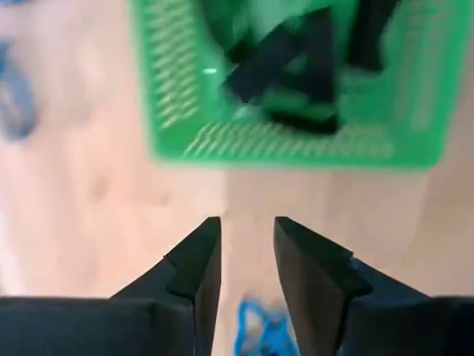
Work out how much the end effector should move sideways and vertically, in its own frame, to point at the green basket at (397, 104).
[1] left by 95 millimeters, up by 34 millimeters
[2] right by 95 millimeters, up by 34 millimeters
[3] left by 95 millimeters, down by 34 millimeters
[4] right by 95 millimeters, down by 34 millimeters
[2]
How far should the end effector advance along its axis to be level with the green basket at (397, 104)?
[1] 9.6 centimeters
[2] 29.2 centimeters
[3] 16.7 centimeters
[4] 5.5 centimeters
[1]
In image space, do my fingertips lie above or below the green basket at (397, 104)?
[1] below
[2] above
[1]
